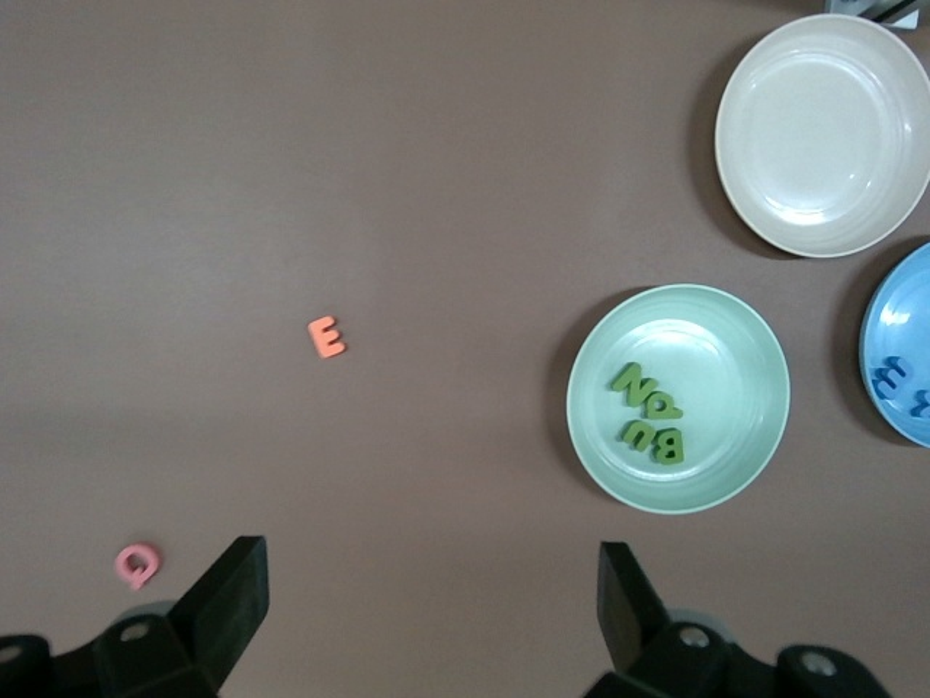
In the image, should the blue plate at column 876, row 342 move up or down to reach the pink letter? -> down
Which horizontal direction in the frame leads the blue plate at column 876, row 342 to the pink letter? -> left
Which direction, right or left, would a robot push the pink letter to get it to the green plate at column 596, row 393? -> right
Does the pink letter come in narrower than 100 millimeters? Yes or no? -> yes
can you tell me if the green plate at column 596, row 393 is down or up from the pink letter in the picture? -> up
